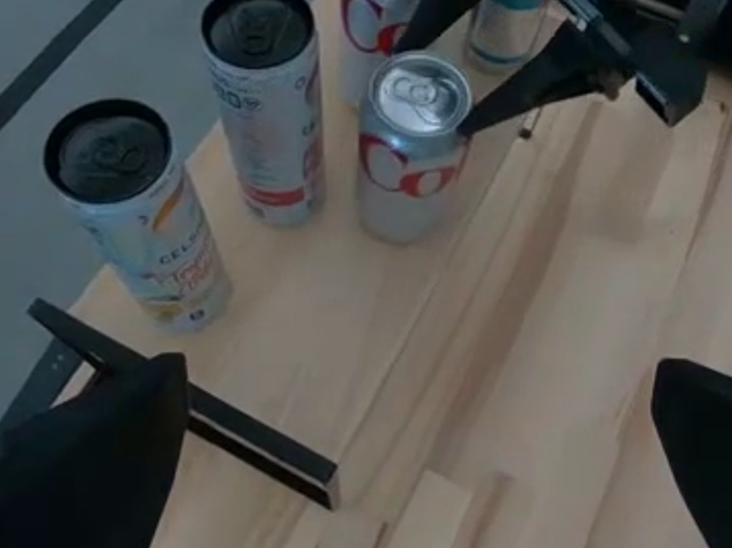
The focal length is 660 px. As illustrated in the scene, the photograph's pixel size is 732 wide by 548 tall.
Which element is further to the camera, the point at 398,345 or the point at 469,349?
the point at 469,349

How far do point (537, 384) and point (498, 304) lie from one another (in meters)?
0.078

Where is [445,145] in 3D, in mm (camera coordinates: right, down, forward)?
(41, -66, 342)

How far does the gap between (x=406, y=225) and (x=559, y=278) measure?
238mm

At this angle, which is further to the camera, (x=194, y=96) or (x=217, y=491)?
(x=194, y=96)

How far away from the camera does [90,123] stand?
29.1 cm

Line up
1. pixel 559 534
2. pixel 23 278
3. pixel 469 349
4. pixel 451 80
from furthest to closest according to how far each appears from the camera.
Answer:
pixel 23 278
pixel 469 349
pixel 559 534
pixel 451 80

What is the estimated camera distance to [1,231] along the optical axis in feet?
5.072

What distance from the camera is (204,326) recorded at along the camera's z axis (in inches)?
16.28

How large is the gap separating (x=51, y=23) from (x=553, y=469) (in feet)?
6.049

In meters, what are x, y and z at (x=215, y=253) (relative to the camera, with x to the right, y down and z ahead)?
(-0.085, -0.011, 0.374)

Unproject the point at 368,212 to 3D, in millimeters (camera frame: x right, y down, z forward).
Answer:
(1, -39, 422)

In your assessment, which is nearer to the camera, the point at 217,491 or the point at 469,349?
the point at 217,491

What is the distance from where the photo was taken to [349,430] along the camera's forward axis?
0.391 m

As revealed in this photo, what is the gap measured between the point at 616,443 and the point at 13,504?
1.783ft

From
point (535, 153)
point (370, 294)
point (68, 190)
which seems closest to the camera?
point (68, 190)

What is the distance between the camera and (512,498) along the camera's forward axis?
51.7 centimetres

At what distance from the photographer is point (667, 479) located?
52.5cm

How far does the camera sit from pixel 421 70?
343 millimetres

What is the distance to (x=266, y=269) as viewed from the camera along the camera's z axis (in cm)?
43.3

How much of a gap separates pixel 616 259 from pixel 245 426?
400mm

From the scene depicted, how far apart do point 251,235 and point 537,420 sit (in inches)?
11.09

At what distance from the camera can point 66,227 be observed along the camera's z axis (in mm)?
1552
